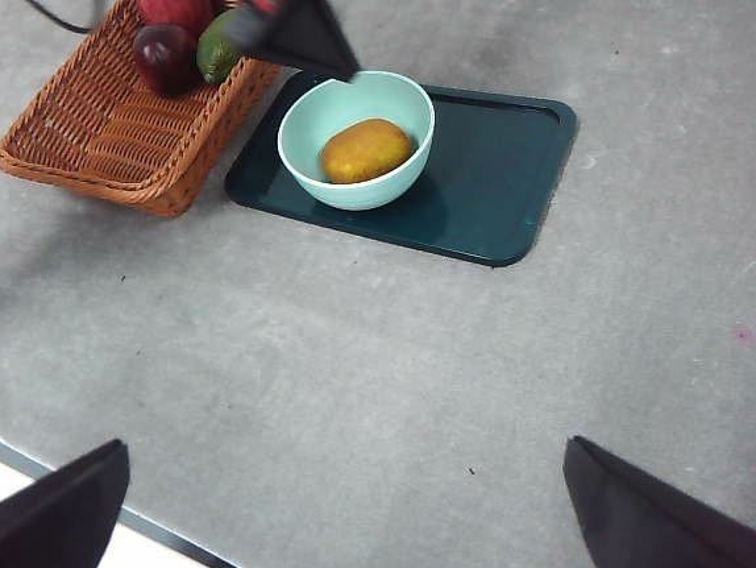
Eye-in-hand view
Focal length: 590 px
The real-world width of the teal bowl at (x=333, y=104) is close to 4.6 in.
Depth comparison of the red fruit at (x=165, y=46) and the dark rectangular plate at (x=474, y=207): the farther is the red fruit.
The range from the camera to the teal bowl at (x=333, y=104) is 19.0 in.
